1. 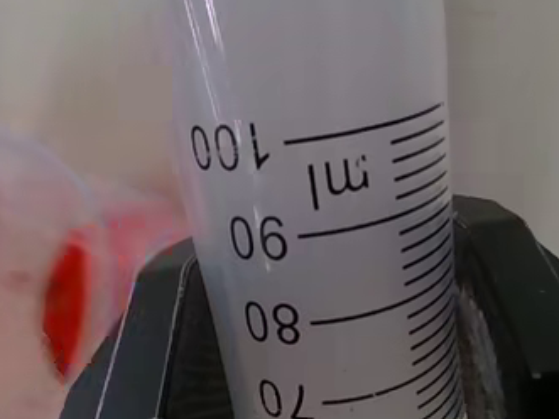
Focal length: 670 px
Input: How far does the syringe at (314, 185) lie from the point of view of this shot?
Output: 0.070 m
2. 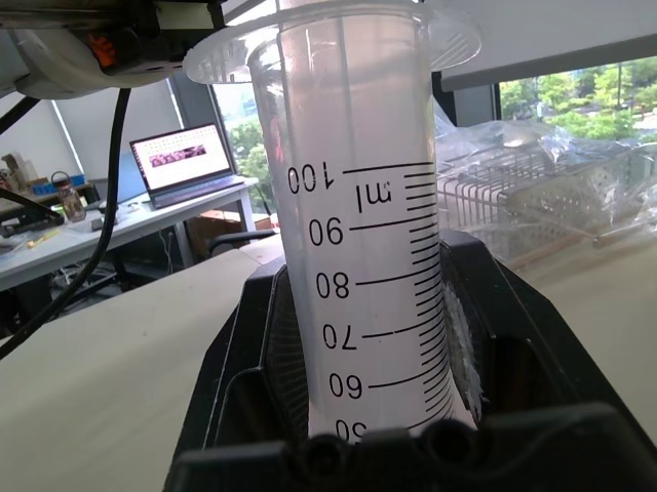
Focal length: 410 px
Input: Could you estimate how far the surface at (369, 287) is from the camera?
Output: 0.074 m
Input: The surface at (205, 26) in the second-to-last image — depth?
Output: 0.070 m
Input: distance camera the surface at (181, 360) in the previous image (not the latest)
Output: 0.068 m
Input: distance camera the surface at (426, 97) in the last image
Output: 0.076 m
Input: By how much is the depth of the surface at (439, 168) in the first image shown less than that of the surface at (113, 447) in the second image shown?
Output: 0.171 m
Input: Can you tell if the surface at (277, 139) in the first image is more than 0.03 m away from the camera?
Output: yes
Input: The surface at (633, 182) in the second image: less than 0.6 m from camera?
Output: yes
